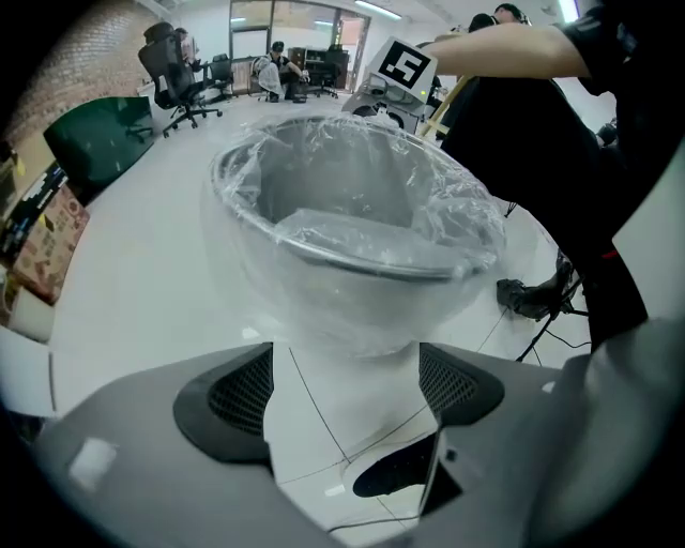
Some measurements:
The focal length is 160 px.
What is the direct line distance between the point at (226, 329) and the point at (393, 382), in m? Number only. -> 0.374
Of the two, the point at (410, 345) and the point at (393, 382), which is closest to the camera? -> point at (393, 382)
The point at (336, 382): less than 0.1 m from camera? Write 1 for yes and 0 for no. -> 0
